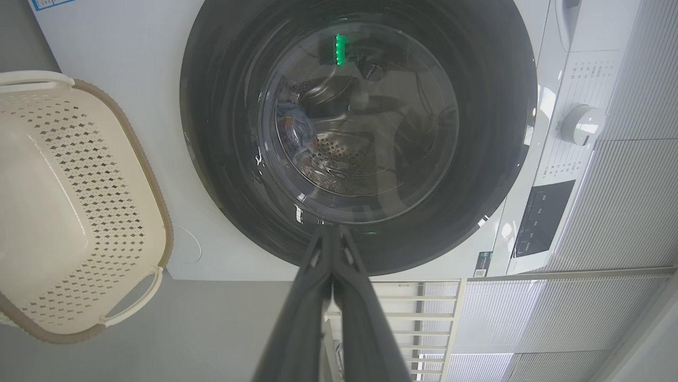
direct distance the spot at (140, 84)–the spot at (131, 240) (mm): 255
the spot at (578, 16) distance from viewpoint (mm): 307
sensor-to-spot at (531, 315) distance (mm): 837
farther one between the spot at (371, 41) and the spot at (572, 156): spot at (572, 156)
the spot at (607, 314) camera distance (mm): 804
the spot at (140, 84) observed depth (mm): 371
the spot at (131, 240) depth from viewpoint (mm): 429
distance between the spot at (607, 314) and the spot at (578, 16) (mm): 965
